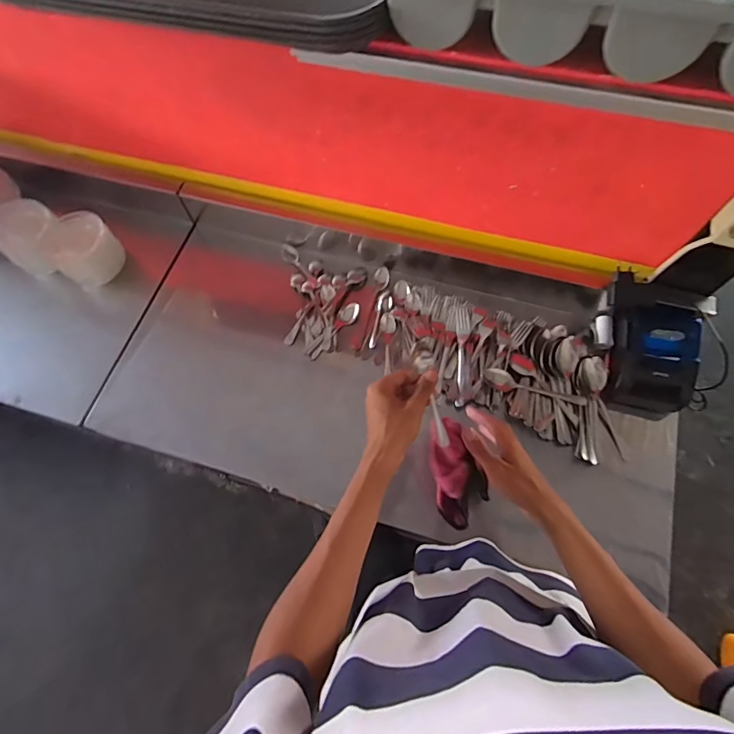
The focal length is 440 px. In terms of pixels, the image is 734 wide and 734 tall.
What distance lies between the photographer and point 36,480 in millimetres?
1748

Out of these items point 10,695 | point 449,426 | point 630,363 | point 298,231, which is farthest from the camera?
point 10,695

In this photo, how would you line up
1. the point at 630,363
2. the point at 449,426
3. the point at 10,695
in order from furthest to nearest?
the point at 10,695, the point at 630,363, the point at 449,426

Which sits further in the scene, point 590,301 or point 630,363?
point 590,301

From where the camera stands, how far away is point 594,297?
85.4 cm

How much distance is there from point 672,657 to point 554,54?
62.6 cm

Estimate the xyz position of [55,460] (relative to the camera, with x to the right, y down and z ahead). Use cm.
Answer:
(-124.3, 37.4, 176.6)

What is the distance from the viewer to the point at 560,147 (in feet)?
1.98

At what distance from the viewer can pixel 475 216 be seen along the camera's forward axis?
30.52 inches

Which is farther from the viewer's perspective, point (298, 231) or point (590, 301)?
point (298, 231)

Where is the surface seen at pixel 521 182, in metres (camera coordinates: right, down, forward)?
(0.239, -0.285, 0.684)

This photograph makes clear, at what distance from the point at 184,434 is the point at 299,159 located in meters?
0.53

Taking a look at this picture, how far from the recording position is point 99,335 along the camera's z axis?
0.93 metres

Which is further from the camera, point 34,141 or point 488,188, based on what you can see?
point 34,141

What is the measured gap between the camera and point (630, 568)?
0.68m

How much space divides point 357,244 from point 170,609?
139.1 centimetres

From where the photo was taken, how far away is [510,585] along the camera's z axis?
487mm

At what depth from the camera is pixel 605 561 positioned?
47.0cm

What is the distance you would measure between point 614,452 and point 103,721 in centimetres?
177.2

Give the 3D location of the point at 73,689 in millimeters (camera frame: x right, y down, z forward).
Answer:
(-987, 1086, 1487)

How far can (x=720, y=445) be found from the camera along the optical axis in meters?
1.60

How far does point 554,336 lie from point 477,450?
0.37 meters

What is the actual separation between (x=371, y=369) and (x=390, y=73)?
0.47m
